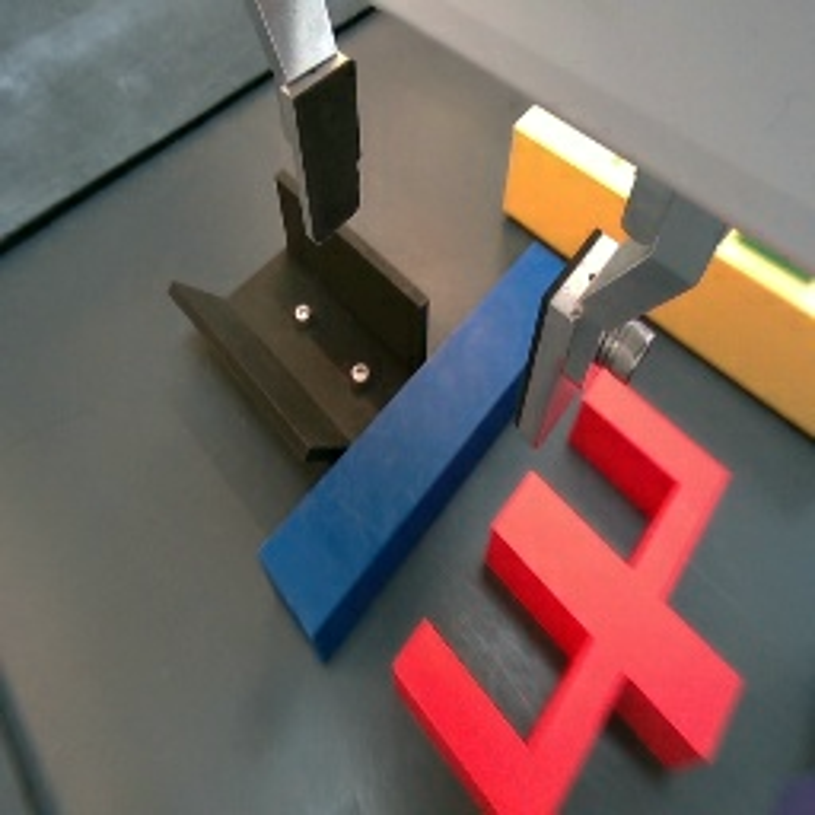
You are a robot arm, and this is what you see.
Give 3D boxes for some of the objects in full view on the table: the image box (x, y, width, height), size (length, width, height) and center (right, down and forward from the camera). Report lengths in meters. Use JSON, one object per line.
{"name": "blue rectangular block", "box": [261, 245, 302, 414], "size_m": [0.197, 0.041, 0.037], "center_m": [0.018, 0.009, 0.254]}

